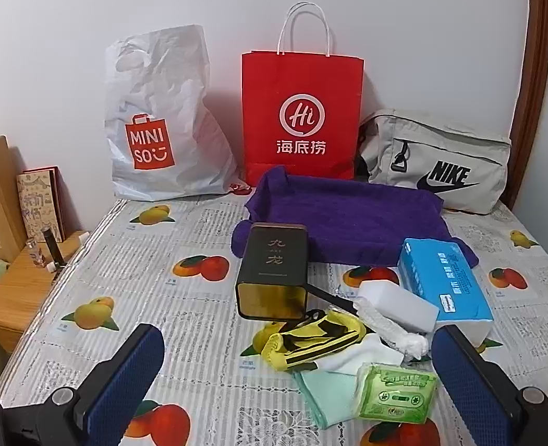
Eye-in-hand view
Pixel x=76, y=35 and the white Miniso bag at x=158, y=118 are 414 mm apart.
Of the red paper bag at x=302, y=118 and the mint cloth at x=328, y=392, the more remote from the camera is the red paper bag.
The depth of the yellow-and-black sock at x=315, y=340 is 307 mm.
